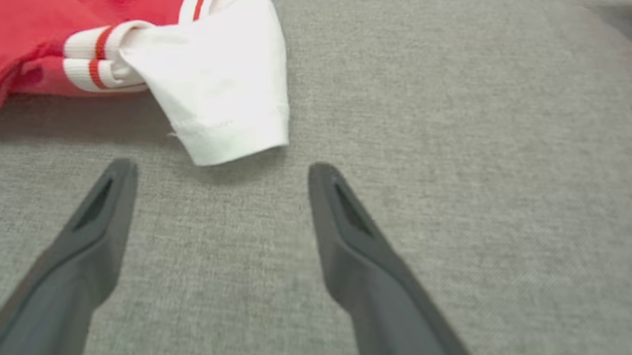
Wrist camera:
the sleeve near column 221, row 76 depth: 0.15 metres
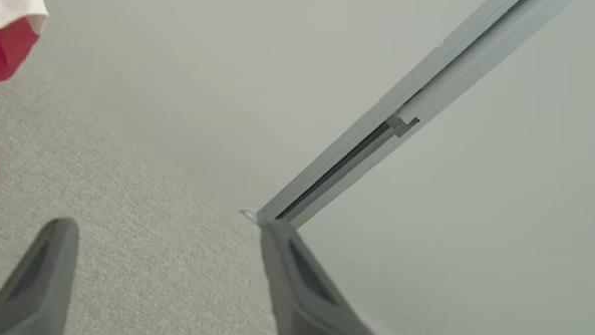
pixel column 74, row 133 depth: 0.34 metres
